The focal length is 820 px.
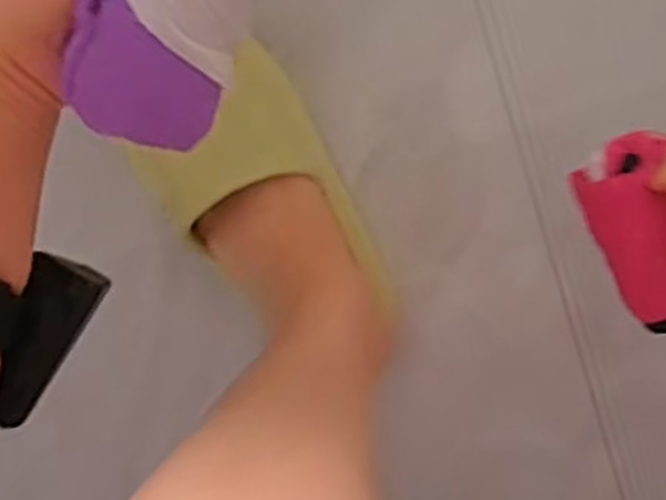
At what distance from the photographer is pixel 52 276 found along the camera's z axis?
15.07 inches

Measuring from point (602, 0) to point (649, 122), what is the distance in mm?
100

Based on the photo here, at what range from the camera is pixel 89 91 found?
0.341 m

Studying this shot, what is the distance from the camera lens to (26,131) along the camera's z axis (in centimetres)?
35.7

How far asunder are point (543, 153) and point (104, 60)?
34.1cm

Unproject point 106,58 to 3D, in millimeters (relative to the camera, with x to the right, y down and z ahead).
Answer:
(-83, -74, 334)

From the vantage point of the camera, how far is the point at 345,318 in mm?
511

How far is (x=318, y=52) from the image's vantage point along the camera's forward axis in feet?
1.902

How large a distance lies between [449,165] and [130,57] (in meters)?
0.317

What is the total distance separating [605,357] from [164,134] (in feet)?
1.311

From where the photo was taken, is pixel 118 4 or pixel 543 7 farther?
pixel 543 7

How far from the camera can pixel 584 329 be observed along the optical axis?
606 millimetres

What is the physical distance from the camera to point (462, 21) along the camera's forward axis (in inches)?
22.25

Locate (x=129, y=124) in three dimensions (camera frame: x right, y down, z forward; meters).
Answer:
(-0.077, -0.050, 0.345)

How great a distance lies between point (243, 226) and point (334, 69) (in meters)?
0.133

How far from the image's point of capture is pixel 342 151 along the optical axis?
604mm

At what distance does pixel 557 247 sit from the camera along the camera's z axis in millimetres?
594

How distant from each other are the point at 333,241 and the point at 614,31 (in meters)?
0.264

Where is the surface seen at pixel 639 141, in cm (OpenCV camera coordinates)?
(16.4, -5.7, 41.4)

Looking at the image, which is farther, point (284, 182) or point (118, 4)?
point (284, 182)
